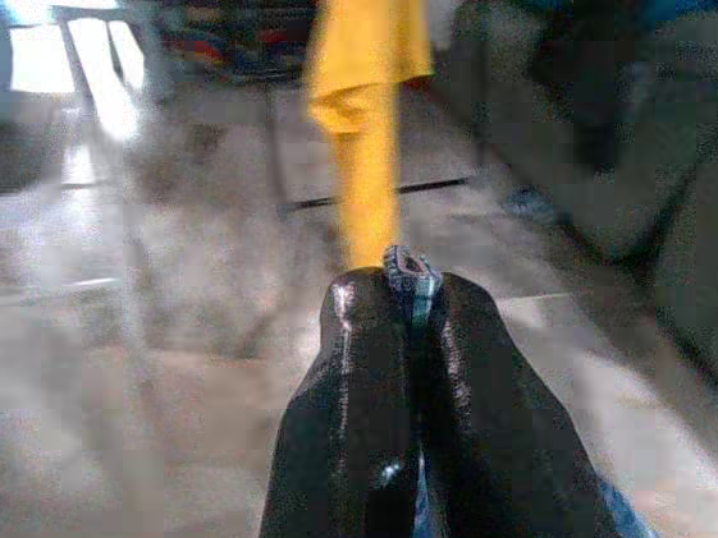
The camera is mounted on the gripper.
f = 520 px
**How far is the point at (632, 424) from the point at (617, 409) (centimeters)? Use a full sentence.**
Between the point at (632, 424) and the point at (617, 409), the distance is 3.2 cm.

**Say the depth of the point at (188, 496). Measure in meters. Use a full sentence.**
Relative to the camera, the point at (188, 496) sits at a depth of 0.777 m.

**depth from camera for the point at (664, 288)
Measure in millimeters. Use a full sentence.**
The point at (664, 288) has a depth from the camera of 921 mm.

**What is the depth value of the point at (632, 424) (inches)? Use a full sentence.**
The point at (632, 424) appears at a camera distance of 32.9 in.

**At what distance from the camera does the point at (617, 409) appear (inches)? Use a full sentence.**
In this image, the depth of the point at (617, 409) is roughly 33.4 in.

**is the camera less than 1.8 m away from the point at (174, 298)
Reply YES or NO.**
YES

